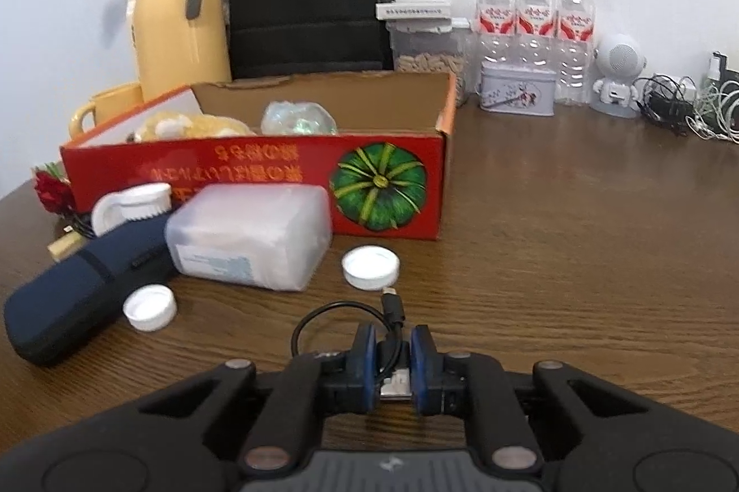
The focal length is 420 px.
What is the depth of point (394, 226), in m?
0.263
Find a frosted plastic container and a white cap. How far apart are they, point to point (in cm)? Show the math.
Frosted plastic container: at (267, 236), depth: about 20.3 cm
White cap: at (371, 267), depth: about 22.5 cm
Gap in the image plane: about 5.3 cm
Depth gap = 22.5 - 20.3 = 2.2 cm
Total distance = sqrt(gap in the image plane^2 + depth gap^2) = sqrt(5.3^2 + 2.2^2) = 5.7 cm
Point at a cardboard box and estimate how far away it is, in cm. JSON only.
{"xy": [384, 168], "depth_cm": 24.2}
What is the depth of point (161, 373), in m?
0.171
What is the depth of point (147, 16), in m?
0.439
